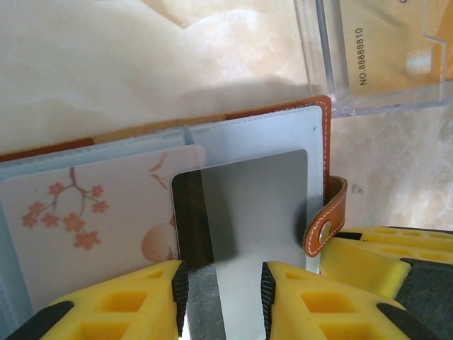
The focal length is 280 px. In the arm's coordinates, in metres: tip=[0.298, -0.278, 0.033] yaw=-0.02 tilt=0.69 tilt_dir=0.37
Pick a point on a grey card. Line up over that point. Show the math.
Grey card: pixel (248, 205)
Spot straight below the gripper: (214, 267)
Error right in the image ≈ 0.013 m
Error up in the image ≈ 0.021 m
Image right, in the arm's axes = (cos(yaw), sin(yaw)) = (cos(-0.02), sin(-0.02)) = (1.000, -0.020)
Image up, in the arm's axes = (-sin(yaw), cos(yaw)) = (0.020, 1.000)
Move = error right * image right + error up * image up = 0.013 * (1.000, -0.020) + 0.021 * (0.020, 1.000) = (0.013, 0.021) m
Goal = tip + move = (0.298, -0.278) + (0.013, 0.021) = (0.311, -0.257) m
Length of the move = sqrt(0.013^2 + 0.021^2) = 0.025 m
Lined up before the move (within 0.02 m)? 0.025 >= 0.02, so no
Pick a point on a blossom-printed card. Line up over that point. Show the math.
Blossom-printed card: pixel (85, 220)
Spot straight below the gripper: (214, 267)
Error right in the image ≈ -0.040 m
Error up in the image ≈ 0.026 m
Image right, in the arm's axes = (cos(yaw), sin(yaw)) = (cos(-0.02), sin(-0.02)) = (1.000, -0.020)
Image up, in the arm's axes = (-sin(yaw), cos(yaw)) = (0.020, 1.000)
Move = error right * image right + error up * image up = -0.040 * (1.000, -0.020) + 0.026 * (0.020, 1.000) = (-0.039, 0.027) m
Goal = tip + move = (0.298, -0.278) + (-0.039, 0.027) = (0.259, -0.251) m
Length of the move = sqrt((-0.039)^2 + 0.027^2) = 0.047 m
Lined up before the move (within 0.02 m)? 0.047 >= 0.02, so no
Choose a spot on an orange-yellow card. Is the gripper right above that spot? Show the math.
Orange-yellow card: pixel (386, 42)
Spot straight below the gripper: (214, 267)
Error right in the image ≈ 0.082 m
Error up in the image ≈ 0.084 m
Image right, in the arm's axes = (cos(yaw), sin(yaw)) = (cos(-0.02), sin(-0.02)) = (1.000, -0.020)
Image up, in the arm's axes = (-sin(yaw), cos(yaw)) = (0.020, 1.000)
Move = error right * image right + error up * image up = 0.082 * (1.000, -0.020) + 0.084 * (0.020, 1.000) = (0.084, 0.082) m
Goal = tip + move = (0.298, -0.278) + (0.084, 0.082) = (0.382, -0.196) m
Length of the move = sqrt(0.084^2 + 0.082^2) = 0.117 m
Lined up (within 0.02 m)? 0.117 >= 0.02, so no
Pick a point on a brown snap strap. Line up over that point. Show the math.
Brown snap strap: pixel (327, 216)
Spot straight below the gripper: (214, 267)
Error right in the image ≈ 0.046 m
Error up in the image ≈ 0.013 m
Image right, in the arm's axes = (cos(yaw), sin(yaw)) = (cos(-0.02), sin(-0.02)) = (1.000, -0.020)
Image up, in the arm's axes = (-sin(yaw), cos(yaw)) = (0.020, 1.000)
Move = error right * image right + error up * image up = 0.046 * (1.000, -0.020) + 0.013 * (0.020, 1.000) = (0.046, 0.012) m
Goal = tip + move = (0.298, -0.278) + (0.046, 0.012) = (0.344, -0.266) m
Length of the move = sqrt(0.046^2 + 0.012^2) = 0.048 m
Lined up before the move (within 0.02 m)? 0.048 >= 0.02, so no
